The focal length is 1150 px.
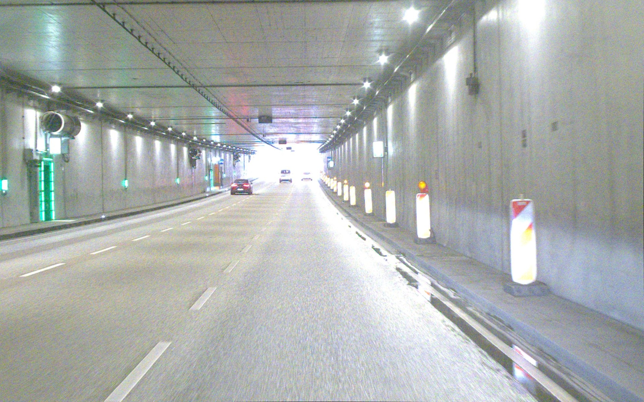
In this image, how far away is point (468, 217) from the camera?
74.1 ft

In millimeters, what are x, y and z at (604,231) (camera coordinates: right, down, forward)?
(2985, 361, 12031)

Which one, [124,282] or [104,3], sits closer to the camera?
[124,282]

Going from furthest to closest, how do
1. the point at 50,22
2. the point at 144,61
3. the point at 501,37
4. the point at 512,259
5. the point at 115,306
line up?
the point at 144,61 > the point at 50,22 > the point at 501,37 > the point at 512,259 > the point at 115,306

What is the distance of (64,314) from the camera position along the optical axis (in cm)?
1319

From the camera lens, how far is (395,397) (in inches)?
334

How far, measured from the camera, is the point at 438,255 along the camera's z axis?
23600mm

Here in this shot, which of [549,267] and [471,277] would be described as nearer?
[549,267]

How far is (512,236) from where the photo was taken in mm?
17608

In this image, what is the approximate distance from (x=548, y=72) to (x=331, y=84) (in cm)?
2691

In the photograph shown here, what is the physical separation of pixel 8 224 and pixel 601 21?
2659 centimetres

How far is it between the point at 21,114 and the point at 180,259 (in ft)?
53.4

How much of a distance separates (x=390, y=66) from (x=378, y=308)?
21558mm

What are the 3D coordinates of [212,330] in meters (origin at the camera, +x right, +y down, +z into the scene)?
(-1.13, 1.40, 12.07)

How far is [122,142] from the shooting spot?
185 ft

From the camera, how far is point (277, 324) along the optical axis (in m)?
12.7

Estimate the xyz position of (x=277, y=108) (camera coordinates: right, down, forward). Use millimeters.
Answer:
(-2114, -4332, 56819)

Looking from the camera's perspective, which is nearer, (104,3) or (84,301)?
(84,301)

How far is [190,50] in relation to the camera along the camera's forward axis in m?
30.9

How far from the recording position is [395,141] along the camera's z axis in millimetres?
44022

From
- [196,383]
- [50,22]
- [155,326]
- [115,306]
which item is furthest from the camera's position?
[50,22]

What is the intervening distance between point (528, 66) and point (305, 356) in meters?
7.61

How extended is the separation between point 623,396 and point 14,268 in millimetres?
13957
